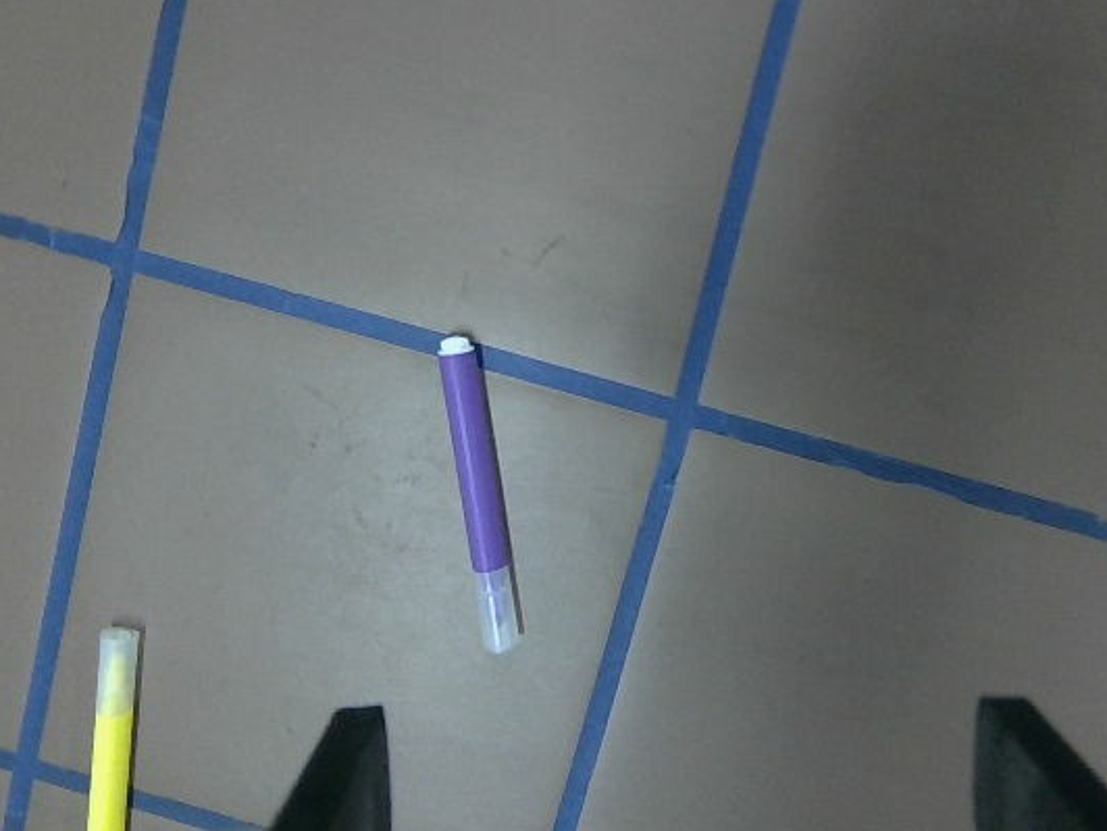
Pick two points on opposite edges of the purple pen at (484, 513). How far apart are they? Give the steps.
Real size ≈ 13.6 cm
Opposite edges: (456, 335), (506, 650)
Size in the image = √((506 − 456)² + (650 − 335)²) = 319 px
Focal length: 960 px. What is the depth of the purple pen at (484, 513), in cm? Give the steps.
Depth = focal length × real size ÷ size in the image = 960 × 13.6 ÷ 319 = 40.9 cm
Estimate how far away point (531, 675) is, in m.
0.421
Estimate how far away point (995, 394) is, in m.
0.396
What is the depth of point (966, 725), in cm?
41.5
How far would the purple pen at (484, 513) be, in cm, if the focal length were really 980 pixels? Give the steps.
Depth = focal length × real size ÷ size in the image = 980 × 13.6 ÷ 319 = 41.8 cm
